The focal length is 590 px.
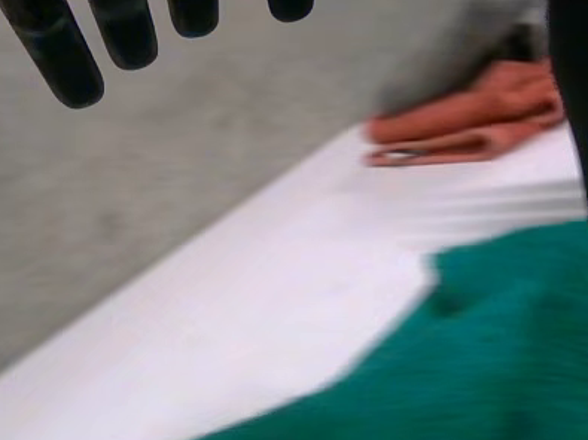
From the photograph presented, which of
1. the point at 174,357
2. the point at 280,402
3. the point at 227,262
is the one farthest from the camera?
the point at 227,262

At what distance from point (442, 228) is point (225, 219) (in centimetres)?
38.3

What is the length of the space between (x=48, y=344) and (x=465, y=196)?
44.7 centimetres

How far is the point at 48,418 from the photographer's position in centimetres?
43.6

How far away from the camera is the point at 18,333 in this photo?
1.983 ft

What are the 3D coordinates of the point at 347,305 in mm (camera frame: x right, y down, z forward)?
(35, 57, 385)

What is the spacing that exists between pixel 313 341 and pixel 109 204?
393mm

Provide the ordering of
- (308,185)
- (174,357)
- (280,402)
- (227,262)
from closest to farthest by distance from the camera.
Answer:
(280,402)
(174,357)
(227,262)
(308,185)

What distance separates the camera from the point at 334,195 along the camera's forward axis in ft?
2.063

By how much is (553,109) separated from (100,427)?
436 millimetres

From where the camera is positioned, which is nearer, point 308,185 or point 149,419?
point 149,419

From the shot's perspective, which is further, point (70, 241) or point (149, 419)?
point (70, 241)

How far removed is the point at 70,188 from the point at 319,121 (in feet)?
1.278

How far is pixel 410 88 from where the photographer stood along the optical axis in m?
1.017

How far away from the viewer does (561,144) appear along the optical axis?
1.538ft

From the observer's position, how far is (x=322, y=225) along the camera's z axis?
1.817 ft

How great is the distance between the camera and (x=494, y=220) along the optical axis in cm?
40.1

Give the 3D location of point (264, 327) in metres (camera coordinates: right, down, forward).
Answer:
(-0.021, 0.076, 0.411)

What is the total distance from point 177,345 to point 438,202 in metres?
0.235

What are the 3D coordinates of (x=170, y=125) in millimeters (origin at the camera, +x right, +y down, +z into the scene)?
(-153, -117, 727)

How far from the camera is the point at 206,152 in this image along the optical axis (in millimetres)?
759

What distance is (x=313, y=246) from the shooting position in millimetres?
513

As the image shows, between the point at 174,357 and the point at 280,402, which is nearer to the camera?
the point at 280,402
